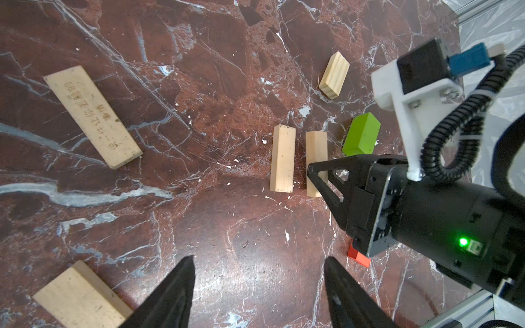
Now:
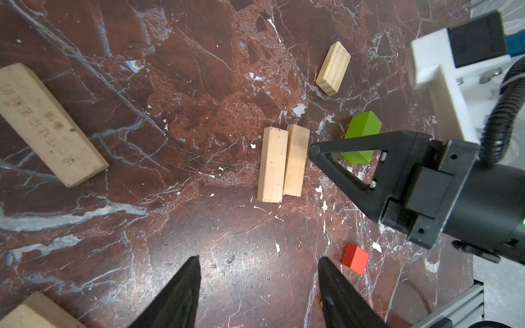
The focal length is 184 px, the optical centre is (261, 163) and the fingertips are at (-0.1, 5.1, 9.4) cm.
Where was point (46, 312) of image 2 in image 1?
[88, 277]
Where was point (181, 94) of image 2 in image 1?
[203, 95]
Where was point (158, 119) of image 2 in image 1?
[183, 115]
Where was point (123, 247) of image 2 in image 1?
[152, 226]
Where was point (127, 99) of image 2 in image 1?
[159, 97]
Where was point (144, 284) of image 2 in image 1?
[169, 261]
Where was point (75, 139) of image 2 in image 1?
[119, 128]
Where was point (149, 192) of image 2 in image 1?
[175, 178]
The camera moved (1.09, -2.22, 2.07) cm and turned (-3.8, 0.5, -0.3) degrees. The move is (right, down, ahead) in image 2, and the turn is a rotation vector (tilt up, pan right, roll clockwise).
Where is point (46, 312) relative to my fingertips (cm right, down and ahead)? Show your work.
Same point in image 1: (88, 277)
Lens distortion: small
Corrected for the turn = (88, 277) rotated by (3.8, -0.5, 0.3) degrees = (91, 261)
Disparity in y = 261 - 312 = -51 px
Pixels from centre = 261 - 163 = 98 px
Depth = (focal length * move down - pixels from centre * move ahead) / disparity = (184 * (-2.22) - 98 * 2.07) / (-51) = (-408.48 - 202.86) / (-51) = -611.34 / (-51) = 12.0 cm
Right of the camera: about -14.1 cm
Down from the camera: about 9.2 cm
Offset = (right, down, depth) - fingertips = (-14.1, 9.2, 12.0) - (-0.1, 5.1, 9.4) = (-14.0, 4.1, 2.6) cm
Between the fingers? no
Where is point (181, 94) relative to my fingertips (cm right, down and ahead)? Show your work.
Same point in image 1: (203, 95)
Lens distortion: small
Corrected for the turn = (203, 95) rotated by (3.8, -0.5, 0.3) degrees = (200, 80)
Disparity in x = 200 - 181 = 19 px
Pixels from centre = 200 - 261 = -61 px
Depth = (focal length * move right - pixels from centre * move ahead) / disparity = (184 * 1.09 - (-61) * 2.07) / 19 = (200.56 - (-126.27)) / 19 = 326.83 / 19 = 17.2 cm
Right of the camera: about -7.4 cm
Down from the camera: about -6.0 cm
Offset = (right, down, depth) - fingertips = (-7.4, -6.0, 17.2) - (-0.1, 5.1, 9.4) = (-7.3, -11.1, 7.8) cm
Between the fingers? no
